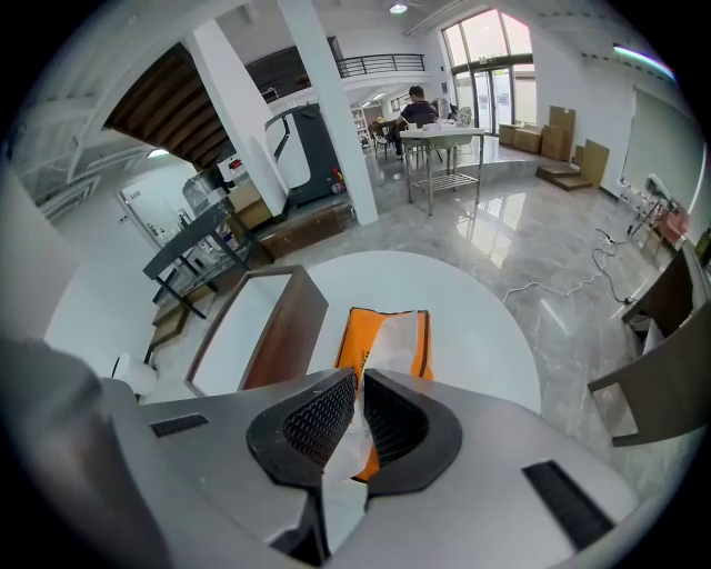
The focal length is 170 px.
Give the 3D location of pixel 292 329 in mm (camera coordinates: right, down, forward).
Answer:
(-78, 52, 198)

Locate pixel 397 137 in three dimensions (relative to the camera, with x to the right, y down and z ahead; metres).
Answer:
(0.619, -2.257, 1.977)

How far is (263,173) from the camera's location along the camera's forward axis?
55.70 inches

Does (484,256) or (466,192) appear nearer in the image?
(484,256)

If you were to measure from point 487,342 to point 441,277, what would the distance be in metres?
0.12

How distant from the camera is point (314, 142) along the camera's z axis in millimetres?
1376

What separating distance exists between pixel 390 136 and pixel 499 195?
1.77m

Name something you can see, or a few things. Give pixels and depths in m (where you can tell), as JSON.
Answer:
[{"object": "round white bench", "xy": [479, 333], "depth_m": 0.186}, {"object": "white tissue", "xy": [398, 329]}, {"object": "orange tissue pack", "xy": [356, 341]}, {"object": "dark-brown rectangular holder", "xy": [291, 333], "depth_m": 0.195}]

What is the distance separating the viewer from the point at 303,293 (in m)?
0.22

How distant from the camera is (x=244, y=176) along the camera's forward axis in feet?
4.58

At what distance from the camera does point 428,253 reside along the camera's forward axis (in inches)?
47.84

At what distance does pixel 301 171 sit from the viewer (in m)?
1.56

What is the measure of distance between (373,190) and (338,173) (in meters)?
0.44

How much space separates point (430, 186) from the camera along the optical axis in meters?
1.29

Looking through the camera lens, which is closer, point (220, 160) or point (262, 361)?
point (262, 361)

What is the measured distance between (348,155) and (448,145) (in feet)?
3.01

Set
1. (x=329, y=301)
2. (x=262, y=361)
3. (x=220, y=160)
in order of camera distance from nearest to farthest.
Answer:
(x=262, y=361), (x=329, y=301), (x=220, y=160)

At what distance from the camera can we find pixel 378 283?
28.4 centimetres
